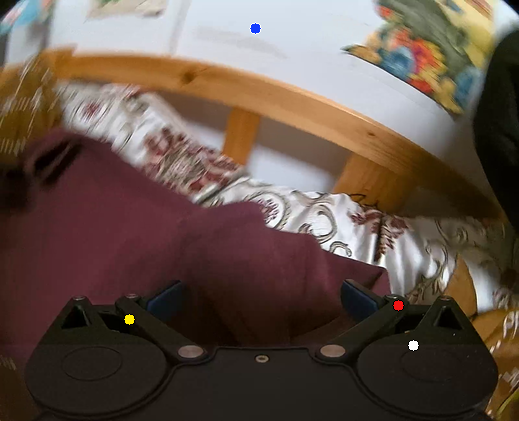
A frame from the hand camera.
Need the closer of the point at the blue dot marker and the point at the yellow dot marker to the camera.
point at the yellow dot marker

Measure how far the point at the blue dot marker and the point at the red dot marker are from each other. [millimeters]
424

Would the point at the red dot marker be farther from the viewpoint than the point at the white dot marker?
Yes.

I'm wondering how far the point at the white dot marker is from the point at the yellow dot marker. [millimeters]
91

